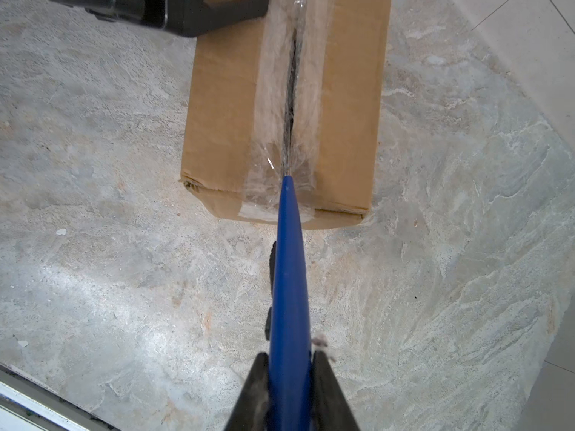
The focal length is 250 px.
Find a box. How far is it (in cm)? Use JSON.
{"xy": [237, 105], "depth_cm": 16.1}
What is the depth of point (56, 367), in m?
0.266
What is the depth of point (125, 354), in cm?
28.2
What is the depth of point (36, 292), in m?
0.263
